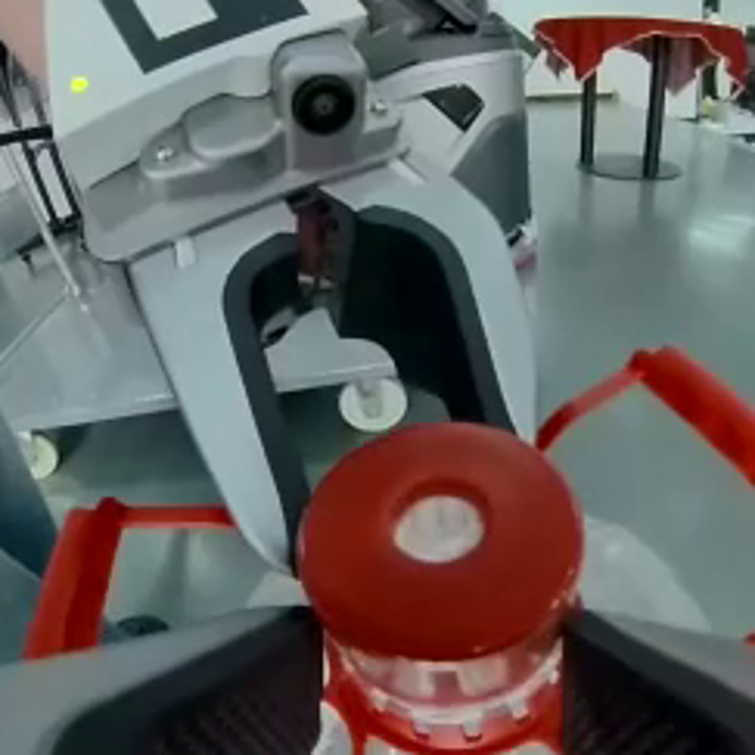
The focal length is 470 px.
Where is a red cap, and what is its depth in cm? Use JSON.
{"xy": [386, 601], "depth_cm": 8.8}
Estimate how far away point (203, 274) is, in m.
0.123
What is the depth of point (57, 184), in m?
2.254
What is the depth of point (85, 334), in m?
0.973
